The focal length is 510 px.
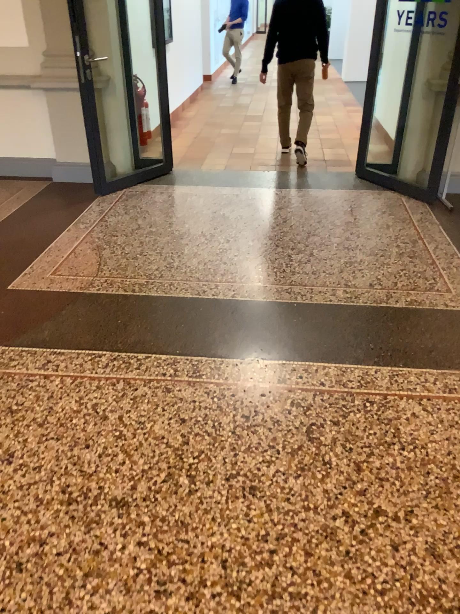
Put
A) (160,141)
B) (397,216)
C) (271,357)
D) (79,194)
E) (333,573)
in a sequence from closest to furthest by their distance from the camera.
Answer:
(333,573), (271,357), (397,216), (79,194), (160,141)

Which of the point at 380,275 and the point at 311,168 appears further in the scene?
the point at 311,168

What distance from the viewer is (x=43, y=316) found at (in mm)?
2689

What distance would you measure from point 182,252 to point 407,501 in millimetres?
2158

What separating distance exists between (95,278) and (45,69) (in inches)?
94.7

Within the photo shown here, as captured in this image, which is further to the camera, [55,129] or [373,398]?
[55,129]

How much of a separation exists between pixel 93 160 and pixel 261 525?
349cm

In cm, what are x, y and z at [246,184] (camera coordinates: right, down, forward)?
(16, -104, 457)

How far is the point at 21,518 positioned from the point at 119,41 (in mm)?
4019

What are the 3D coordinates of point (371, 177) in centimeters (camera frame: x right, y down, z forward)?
(132, -113, 468)

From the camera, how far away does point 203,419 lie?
2.01 m

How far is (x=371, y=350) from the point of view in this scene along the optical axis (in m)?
2.42

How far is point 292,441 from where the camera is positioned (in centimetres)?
191

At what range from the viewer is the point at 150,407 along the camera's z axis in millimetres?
2070

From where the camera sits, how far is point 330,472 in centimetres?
178

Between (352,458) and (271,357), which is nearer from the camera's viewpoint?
(352,458)

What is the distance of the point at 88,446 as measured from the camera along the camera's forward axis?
1894mm

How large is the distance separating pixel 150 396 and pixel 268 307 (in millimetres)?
906

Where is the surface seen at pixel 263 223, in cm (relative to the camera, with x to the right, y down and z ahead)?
(26, -58, 381)

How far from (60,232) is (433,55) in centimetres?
322

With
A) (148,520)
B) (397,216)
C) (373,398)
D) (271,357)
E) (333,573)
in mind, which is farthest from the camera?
(397,216)

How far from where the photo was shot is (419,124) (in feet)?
14.2

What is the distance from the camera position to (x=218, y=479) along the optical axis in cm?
176
